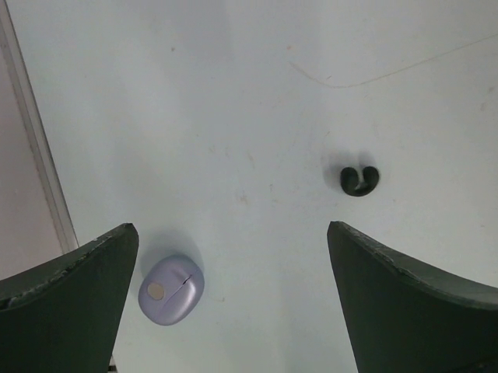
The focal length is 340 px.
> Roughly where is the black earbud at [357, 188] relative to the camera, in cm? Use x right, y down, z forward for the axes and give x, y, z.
(8.7, 0.1, 23.7)
